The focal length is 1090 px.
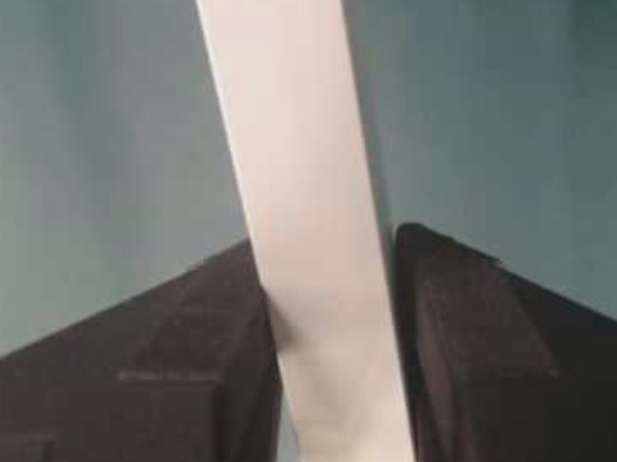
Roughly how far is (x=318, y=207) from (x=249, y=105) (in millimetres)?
14

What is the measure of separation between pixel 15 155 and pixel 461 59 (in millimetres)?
154

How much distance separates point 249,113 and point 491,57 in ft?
0.779

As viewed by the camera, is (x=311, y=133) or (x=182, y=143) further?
(x=182, y=143)

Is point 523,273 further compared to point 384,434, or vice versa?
point 523,273

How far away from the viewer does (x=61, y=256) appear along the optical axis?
0.391 meters

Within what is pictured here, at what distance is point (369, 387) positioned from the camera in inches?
5.28

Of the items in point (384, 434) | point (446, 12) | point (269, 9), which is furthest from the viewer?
point (446, 12)

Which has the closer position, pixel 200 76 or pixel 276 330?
pixel 276 330

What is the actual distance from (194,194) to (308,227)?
0.836ft

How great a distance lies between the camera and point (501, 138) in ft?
1.166

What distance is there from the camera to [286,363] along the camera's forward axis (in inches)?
5.25

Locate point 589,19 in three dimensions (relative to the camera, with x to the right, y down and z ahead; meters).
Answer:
(0.088, -0.066, 0.337)

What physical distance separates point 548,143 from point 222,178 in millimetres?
110

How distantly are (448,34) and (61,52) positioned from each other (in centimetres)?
12.6

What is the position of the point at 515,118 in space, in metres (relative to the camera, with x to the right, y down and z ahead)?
(0.067, -0.037, 0.352)

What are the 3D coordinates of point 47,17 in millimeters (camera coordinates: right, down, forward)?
(-84, -69, 353)

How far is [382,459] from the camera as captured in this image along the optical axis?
13.9 centimetres

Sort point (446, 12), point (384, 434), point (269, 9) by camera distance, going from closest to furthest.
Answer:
point (269, 9) < point (384, 434) < point (446, 12)

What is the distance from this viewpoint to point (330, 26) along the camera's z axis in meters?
0.114

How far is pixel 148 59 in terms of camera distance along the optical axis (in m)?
0.356

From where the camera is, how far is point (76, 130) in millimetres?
369

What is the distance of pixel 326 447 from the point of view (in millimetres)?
139
